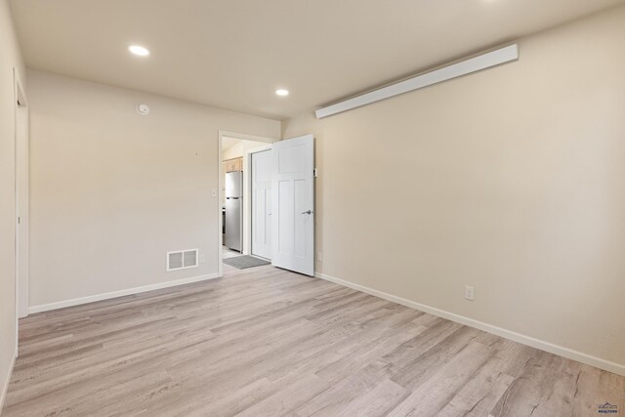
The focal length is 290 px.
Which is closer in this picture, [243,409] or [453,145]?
[243,409]

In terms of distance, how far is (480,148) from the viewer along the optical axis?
2611 mm

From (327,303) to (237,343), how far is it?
117 centimetres

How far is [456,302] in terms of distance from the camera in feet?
9.21

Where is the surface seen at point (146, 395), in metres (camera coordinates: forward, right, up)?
(1.77, -1.00, -1.13)

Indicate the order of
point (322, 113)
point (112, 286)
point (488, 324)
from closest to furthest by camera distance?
point (488, 324)
point (112, 286)
point (322, 113)

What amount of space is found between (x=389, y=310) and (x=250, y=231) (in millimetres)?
3455

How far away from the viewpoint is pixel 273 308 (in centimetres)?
312

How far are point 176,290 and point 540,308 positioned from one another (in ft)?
12.4

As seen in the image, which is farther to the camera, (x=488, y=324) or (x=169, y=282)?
(x=169, y=282)

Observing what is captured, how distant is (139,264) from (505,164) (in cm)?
405

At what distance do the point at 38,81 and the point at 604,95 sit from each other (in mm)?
4916

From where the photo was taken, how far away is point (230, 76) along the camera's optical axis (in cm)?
312

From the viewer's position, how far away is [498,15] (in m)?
2.08

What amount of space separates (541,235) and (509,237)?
0.22 m

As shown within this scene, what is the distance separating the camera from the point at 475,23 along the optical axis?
2191 mm

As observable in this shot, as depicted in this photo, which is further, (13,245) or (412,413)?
(13,245)

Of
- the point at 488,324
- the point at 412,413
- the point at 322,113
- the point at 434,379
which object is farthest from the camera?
the point at 322,113

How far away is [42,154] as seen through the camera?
3.00 meters

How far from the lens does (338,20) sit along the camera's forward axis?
7.01ft

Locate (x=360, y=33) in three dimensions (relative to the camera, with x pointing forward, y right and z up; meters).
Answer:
(2.32, 0.38, 1.38)

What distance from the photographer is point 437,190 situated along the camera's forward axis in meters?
2.92

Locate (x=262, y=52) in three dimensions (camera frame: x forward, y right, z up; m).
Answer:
(2.60, -0.45, 1.39)
